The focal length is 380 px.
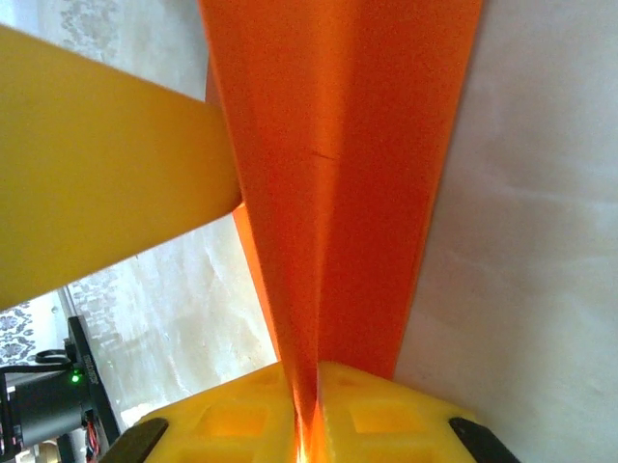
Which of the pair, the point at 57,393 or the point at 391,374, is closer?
the point at 391,374

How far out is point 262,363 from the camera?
0.13m

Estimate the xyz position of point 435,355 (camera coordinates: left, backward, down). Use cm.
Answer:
(-2.5, -7.5, 2.4)

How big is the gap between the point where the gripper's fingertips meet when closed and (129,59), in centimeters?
19.2

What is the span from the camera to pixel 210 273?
15.1 cm

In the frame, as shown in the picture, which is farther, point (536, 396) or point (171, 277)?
point (171, 277)

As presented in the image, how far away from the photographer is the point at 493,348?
0.215ft

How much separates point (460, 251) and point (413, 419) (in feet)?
0.10

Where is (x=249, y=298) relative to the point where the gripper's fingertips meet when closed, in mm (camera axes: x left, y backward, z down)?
(21, -36, -14)

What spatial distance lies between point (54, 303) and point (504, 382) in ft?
2.46

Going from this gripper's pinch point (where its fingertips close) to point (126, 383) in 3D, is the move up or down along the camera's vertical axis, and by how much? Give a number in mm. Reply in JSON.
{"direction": "down", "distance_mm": 78}

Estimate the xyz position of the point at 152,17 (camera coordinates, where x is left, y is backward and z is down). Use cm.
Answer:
(7.1, -16.9, -9.8)

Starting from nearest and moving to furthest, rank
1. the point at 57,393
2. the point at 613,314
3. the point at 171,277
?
the point at 613,314, the point at 171,277, the point at 57,393

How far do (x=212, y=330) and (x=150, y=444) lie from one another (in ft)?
0.33

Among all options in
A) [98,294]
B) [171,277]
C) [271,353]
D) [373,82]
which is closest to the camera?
[373,82]

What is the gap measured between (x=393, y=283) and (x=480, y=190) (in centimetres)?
2.6

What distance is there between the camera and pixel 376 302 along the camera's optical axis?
0.08 meters

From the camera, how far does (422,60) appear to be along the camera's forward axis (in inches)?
2.68

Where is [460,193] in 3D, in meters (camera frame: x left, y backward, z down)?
(-0.027, -0.067, -0.008)

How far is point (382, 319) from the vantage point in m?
0.08

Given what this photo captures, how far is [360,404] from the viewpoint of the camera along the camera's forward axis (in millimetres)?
69

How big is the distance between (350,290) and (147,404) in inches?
8.81

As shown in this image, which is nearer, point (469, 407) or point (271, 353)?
point (469, 407)

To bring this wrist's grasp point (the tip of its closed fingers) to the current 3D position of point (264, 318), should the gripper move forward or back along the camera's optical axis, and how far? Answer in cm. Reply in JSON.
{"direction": "forward", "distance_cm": 3.0}

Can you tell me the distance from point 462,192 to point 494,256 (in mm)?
12

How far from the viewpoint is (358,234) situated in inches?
3.28

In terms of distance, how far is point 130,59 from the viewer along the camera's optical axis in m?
0.20
